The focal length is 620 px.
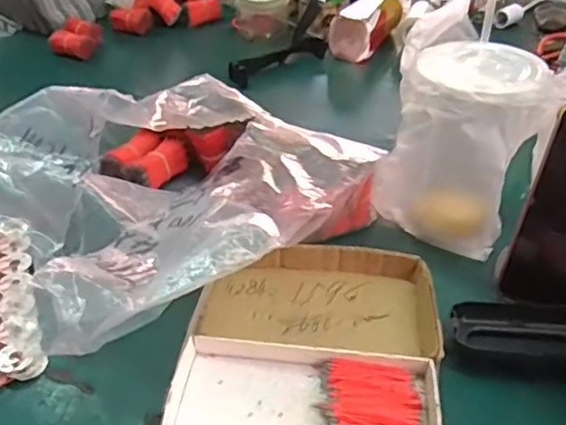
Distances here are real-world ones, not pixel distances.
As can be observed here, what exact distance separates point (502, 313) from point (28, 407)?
15.03 inches

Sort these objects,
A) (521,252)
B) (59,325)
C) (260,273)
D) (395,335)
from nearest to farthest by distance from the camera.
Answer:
(59,325)
(395,335)
(260,273)
(521,252)

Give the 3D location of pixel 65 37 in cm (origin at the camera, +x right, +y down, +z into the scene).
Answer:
(-32.3, -25.5, 92.5)

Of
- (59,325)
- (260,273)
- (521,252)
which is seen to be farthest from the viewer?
(521,252)

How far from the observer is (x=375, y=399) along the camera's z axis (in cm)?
43.6

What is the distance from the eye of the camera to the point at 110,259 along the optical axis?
49.1 centimetres

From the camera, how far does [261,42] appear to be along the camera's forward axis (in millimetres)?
1032

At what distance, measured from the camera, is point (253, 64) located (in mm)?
900

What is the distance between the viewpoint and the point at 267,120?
0.655 m

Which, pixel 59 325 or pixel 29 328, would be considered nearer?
pixel 59 325

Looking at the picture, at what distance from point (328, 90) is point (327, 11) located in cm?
18.0

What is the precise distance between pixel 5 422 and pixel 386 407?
0.282 metres

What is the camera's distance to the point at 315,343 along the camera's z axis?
0.492 metres

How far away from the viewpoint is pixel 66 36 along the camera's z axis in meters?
0.925

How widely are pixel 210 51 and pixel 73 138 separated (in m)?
0.536

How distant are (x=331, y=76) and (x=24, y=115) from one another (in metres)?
0.456

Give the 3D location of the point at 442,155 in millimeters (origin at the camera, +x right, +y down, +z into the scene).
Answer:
(134, -46, 537)

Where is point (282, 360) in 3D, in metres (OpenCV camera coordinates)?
(-0.001, 0.118, 0.480)

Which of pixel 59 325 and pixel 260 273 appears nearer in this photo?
pixel 59 325

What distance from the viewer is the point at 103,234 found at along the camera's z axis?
54.0 cm

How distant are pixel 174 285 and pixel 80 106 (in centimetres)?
22.7

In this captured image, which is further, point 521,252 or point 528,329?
point 521,252

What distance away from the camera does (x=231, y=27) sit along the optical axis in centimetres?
106.1
